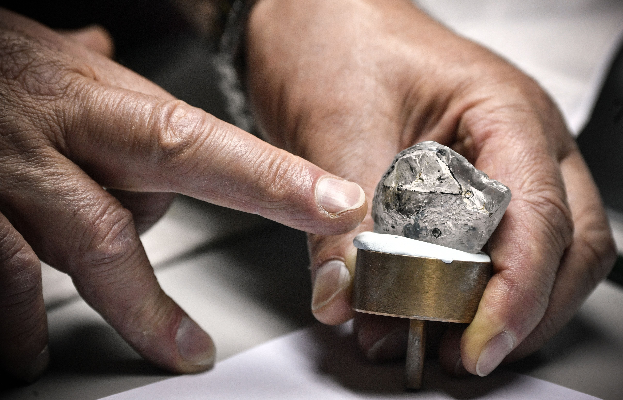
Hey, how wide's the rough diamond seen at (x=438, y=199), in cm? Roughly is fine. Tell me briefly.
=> It measures about 4 centimetres.
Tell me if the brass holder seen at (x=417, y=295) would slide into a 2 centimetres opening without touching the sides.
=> no
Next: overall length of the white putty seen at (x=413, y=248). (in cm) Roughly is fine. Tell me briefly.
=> Roughly 4 centimetres at its longest.
